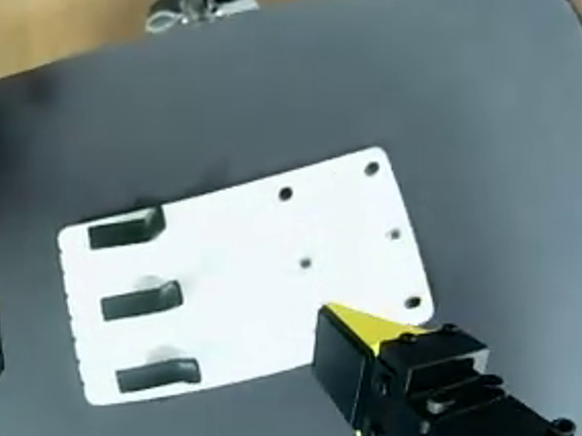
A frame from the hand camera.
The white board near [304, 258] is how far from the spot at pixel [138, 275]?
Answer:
Looks like 13.7 cm.
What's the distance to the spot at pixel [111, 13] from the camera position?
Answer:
Roughly 125.6 cm from the viewpoint.
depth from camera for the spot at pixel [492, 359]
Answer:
It's roughly 36.1 cm from the lens.
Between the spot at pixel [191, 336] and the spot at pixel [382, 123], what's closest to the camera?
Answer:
Closer: the spot at pixel [191, 336]
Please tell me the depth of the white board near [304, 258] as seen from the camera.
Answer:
Roughly 35.8 cm.
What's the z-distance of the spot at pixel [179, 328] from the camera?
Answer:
Its depth is about 33.6 cm.
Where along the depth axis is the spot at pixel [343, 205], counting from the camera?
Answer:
Close to 37.1 cm.
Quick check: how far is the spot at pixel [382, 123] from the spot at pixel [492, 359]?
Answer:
I get 24.6 cm.
